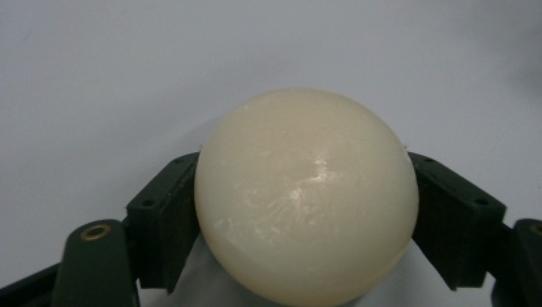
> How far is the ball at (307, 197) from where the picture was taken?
6.6 cm
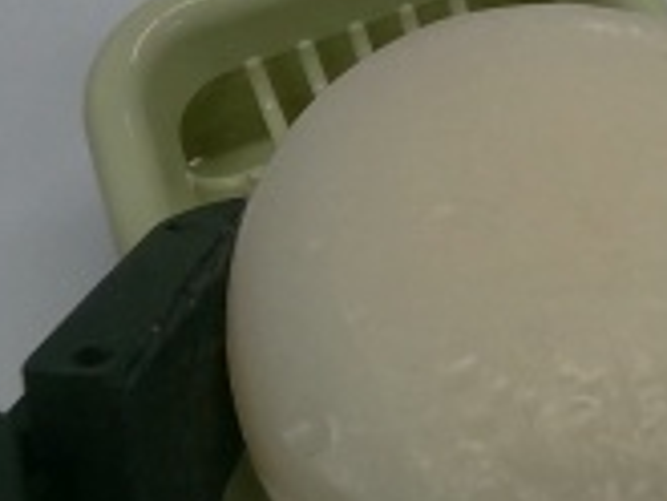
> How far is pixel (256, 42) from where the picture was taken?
13.9 cm
